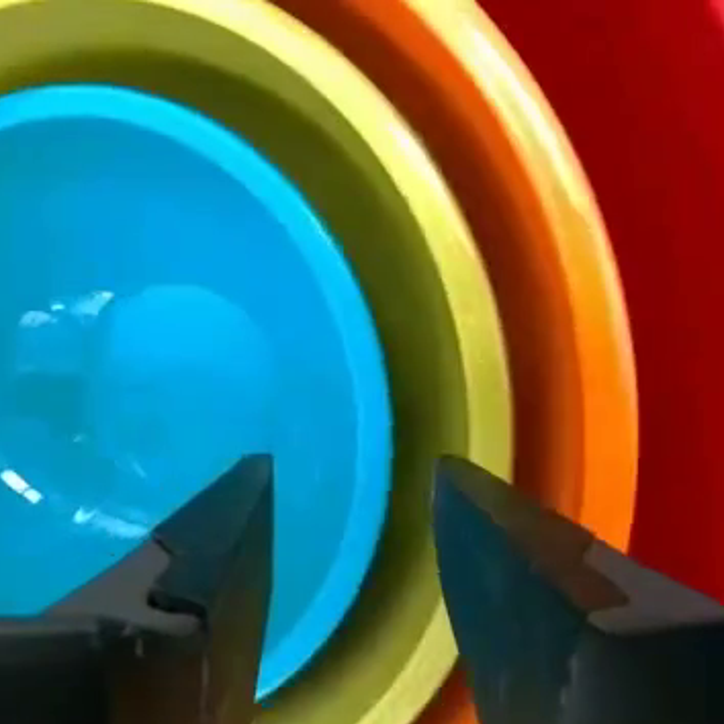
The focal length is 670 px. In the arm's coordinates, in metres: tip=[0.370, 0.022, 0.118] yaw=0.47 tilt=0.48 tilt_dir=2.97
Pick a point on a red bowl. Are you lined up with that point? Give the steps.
Red bowl: at (684, 82)
Where the gripper would land: (380, 456)
Offset right in the image ≈ 0.050 m
Offset up in the image ≈ 0.067 m
Image right, in the arm's axes = (cos(yaw), sin(yaw)) = (cos(0.47), sin(0.47)) = (0.892, 0.453)
Image up, in the arm's axes = (-sin(yaw), cos(yaw)) = (-0.453, 0.892)
Move = offset right · image right + offset up · image up = 0.050 · (0.892, 0.453) + 0.067 · (-0.453, 0.892) = (0.014, 0.082) m
Goal = tip + move = (0.370, 0.022) + (0.014, 0.082) = (0.384, 0.104) m
Distance to move = √(0.014² + 0.082²) = 0.083 m
Lined up (within 0.02 m)? 0.083 ≥ 0.02, so no
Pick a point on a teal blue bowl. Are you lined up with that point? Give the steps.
Teal blue bowl: at (103, 334)
Where the gripper would land: (380, 456)
Offset right in the image ≈ -0.083 m
Offset up in the image ≈ 0.023 m
Image right, in the arm's axes = (cos(yaw), sin(yaw)) = (cos(0.47), sin(0.47)) = (0.892, 0.453)
Image up, in the arm's axes = (-sin(yaw), cos(yaw)) = (-0.453, 0.892)
Move = offset right · image right + offset up · image up = -0.083 · (0.892, 0.453) + 0.023 · (-0.453, 0.892) = (-0.084, -0.017) m
Goal = tip + move = (0.370, 0.022) + (-0.084, -0.017) = (0.286, 0.005) m
Distance to move = √((-0.084)² + (-0.017)²) = 0.086 m
Lined up (within 0.02 m)? 0.086 ≥ 0.02, so no
